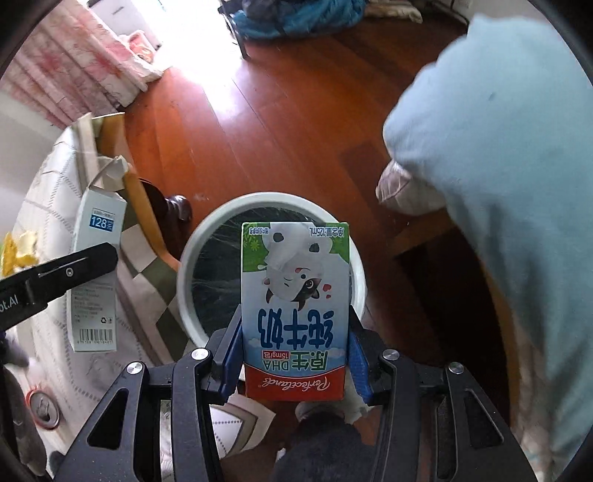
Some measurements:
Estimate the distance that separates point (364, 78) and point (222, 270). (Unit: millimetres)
759 millimetres
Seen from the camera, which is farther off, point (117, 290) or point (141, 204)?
Point (141, 204)
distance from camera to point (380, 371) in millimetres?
70 millimetres
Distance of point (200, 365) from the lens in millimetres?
68 millimetres
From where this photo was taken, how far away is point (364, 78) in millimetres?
593 millimetres
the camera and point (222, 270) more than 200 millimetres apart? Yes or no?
Yes
